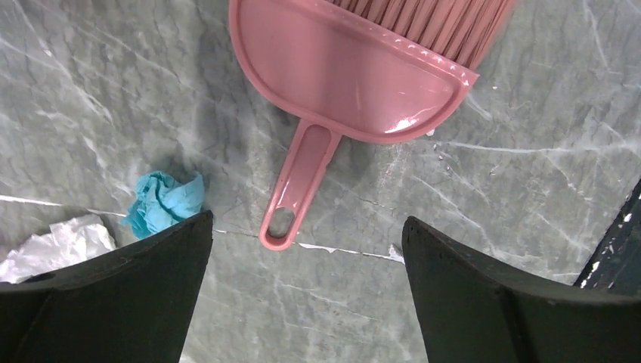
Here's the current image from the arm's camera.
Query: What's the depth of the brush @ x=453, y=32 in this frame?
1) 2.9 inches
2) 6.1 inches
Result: 2) 6.1 inches
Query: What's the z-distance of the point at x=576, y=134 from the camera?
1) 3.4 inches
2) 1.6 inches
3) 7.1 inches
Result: 3) 7.1 inches
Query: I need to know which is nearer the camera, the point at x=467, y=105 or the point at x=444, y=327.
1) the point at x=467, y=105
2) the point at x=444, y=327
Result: 2) the point at x=444, y=327
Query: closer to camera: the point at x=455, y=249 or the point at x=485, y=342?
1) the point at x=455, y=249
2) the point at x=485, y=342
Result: 2) the point at x=485, y=342
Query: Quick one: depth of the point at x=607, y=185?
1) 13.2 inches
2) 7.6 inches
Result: 2) 7.6 inches
